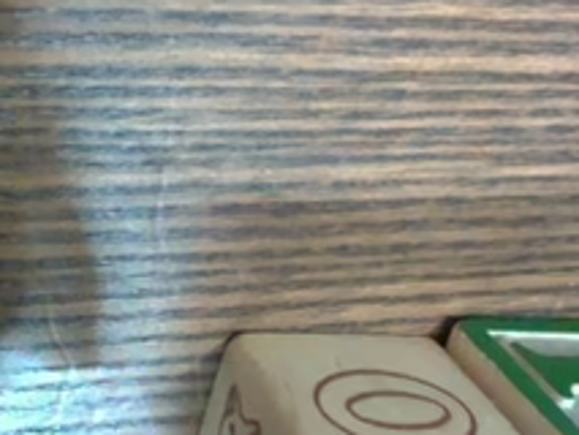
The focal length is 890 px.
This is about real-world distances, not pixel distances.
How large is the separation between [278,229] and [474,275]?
0.098 ft

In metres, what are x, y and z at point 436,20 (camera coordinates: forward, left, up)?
(0.101, -0.015, 0.021)

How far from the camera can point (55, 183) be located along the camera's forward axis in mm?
92

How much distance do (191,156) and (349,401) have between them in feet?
0.110

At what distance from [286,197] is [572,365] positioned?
0.044m

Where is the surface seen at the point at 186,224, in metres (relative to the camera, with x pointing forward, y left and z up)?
(0.101, 0.012, -0.001)

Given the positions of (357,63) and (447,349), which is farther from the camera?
(447,349)

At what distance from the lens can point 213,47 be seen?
0.092 m

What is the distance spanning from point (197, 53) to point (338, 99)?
0.059 ft

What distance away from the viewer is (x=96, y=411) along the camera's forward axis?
0.110 m

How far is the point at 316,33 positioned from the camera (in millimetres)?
96

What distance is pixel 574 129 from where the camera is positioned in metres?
0.117

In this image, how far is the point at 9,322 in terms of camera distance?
0.098m

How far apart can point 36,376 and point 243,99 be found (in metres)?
0.041

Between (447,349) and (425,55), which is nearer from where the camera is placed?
(425,55)

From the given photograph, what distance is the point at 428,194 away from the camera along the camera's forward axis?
113 millimetres

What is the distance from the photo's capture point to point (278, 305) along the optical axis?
113 millimetres

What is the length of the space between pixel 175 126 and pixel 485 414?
0.163 feet

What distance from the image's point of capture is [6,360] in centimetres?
10.0

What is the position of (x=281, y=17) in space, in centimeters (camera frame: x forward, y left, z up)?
(9.3, 0.1, 2.1)
